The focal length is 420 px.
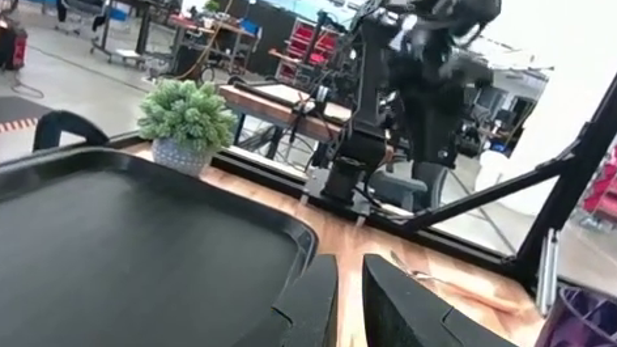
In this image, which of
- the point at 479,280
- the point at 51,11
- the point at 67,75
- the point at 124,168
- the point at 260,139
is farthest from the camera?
the point at 51,11

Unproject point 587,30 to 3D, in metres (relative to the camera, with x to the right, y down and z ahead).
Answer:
(2.560, -1.304, 3.892)

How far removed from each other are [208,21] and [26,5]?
2.402m

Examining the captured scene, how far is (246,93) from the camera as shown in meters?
1.817

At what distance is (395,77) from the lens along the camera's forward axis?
55.7 cm

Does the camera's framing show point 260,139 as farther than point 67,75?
No

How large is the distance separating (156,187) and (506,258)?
24.16 inches

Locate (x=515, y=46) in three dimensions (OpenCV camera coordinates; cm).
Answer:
(202.2, -123.2, 415.5)

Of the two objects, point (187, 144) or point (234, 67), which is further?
point (234, 67)

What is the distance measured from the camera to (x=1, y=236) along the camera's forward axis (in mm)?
384

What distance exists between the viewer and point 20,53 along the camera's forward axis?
3.940 metres

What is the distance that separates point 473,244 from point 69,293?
682mm

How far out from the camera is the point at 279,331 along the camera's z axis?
64mm

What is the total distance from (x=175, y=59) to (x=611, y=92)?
16.157 feet

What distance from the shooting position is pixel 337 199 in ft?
2.520

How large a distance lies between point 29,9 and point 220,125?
6053mm

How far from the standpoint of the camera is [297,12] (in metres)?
4.587

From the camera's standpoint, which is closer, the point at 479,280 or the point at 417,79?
the point at 417,79

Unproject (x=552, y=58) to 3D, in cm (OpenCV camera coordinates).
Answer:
(231.8, -109.0, 403.2)

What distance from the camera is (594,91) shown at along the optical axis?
3874 mm

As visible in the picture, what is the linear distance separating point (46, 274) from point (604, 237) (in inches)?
191.71

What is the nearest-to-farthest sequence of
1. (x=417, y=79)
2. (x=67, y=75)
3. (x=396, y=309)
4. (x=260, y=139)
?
1. (x=396, y=309)
2. (x=417, y=79)
3. (x=260, y=139)
4. (x=67, y=75)

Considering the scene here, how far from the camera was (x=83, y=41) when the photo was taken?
553.7 cm
